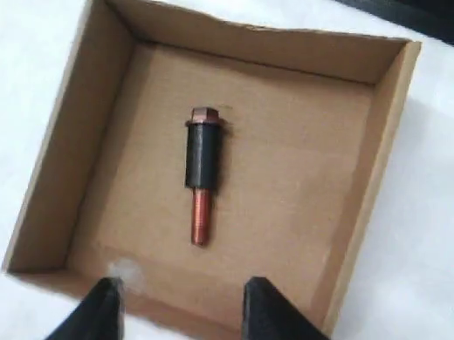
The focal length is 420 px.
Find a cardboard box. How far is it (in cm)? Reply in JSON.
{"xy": [309, 100], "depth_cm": 22.6}
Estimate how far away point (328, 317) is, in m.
0.171
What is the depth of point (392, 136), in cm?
16.8
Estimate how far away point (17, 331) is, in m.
0.259
